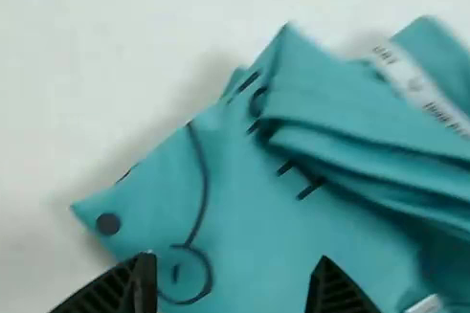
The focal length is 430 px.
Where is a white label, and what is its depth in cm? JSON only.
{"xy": [392, 61], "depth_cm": 19.1}
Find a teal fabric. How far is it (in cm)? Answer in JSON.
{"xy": [222, 200], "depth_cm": 20.3}
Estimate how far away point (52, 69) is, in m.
0.208
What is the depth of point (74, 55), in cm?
20.6
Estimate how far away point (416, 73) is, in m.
0.190
